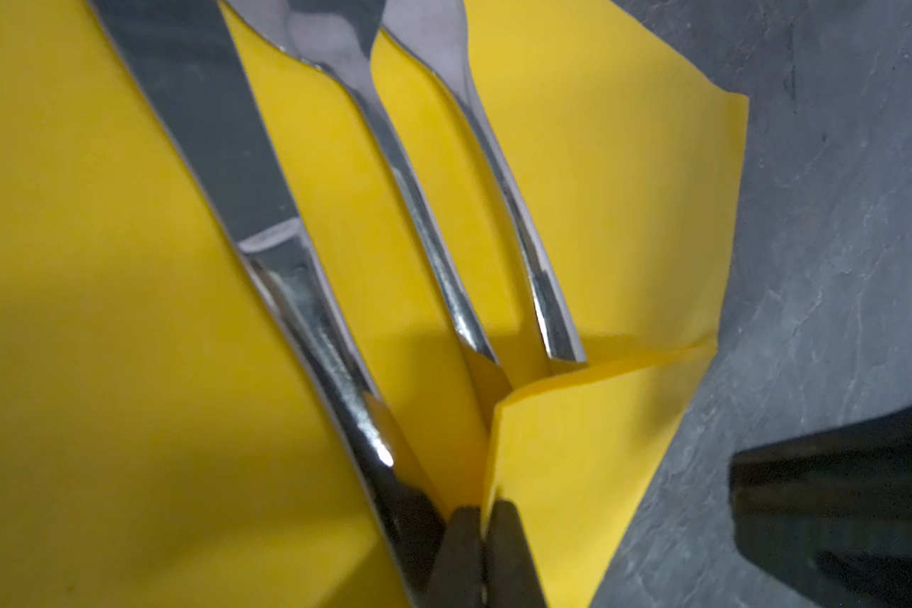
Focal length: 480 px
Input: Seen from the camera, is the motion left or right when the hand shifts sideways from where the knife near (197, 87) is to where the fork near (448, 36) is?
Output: right
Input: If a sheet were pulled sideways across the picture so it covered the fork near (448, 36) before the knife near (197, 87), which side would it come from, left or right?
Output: right
